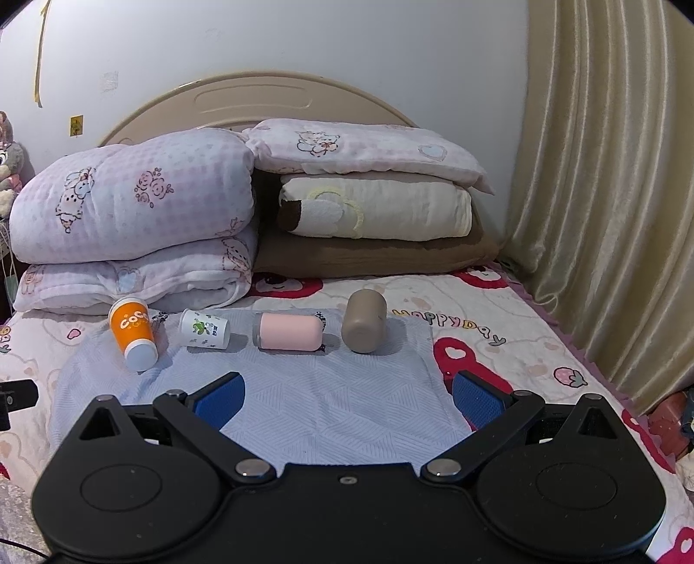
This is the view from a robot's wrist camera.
Depth of the quilt at pixel (499, 313) from the viewer? No need to be exact.
732 millimetres.

Work out how far the point at (333, 372) is from the camera's viewpoint. No need to be exact.
517 millimetres.

What is the distance between the camera and the point at (200, 280)? No need to be exact.
611 millimetres.

Calculate the distance from the pink cup at pixel (289, 332) to the point at (277, 113). No need to be exact.
815 millimetres.

What's the z-distance of the point at (79, 228) from the camera? No need to be exact.
481 millimetres.

Check: the pink cup at pixel (289, 332) nearer than 700 millimetres to camera? (Y/N)
Y.

Does the gap between the lens and the orange cup at pixel (132, 334) exceed 220 millimetres? (Y/N)
Y.

the point at (87, 365) vs the point at (410, 280), which is further away
The point at (410, 280).

